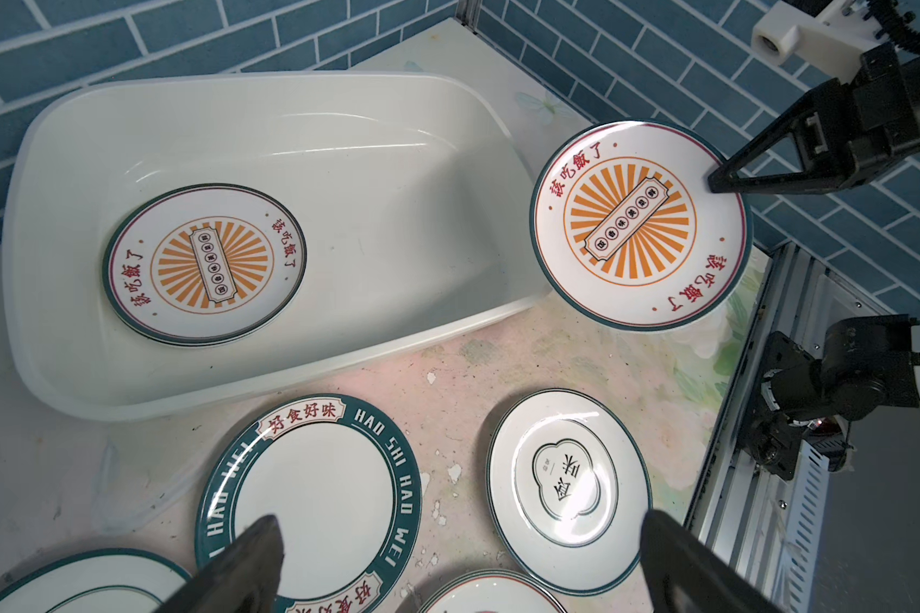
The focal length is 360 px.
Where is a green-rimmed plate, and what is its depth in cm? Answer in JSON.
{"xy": [319, 465], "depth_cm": 33.8}
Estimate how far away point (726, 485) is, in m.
0.432
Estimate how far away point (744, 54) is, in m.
0.541
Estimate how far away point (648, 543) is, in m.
0.088
